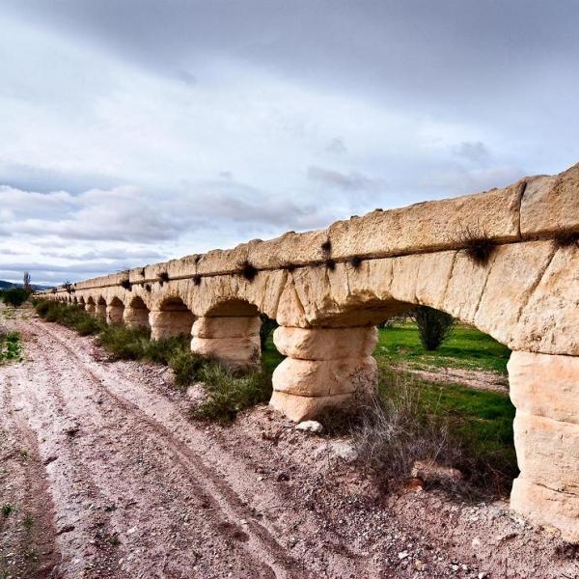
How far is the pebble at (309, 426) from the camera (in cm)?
537.3
